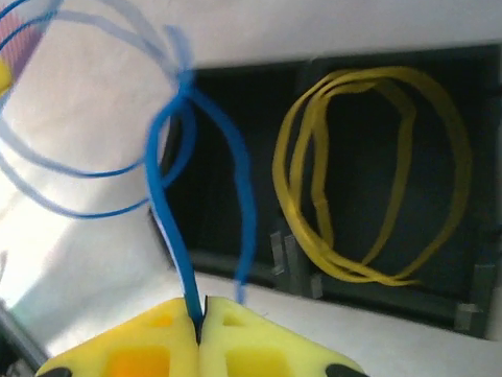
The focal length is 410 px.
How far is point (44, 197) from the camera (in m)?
0.533
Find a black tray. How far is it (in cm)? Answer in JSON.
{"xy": [472, 276], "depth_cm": 24.0}
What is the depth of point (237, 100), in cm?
39.6
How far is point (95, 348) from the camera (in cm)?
7.0
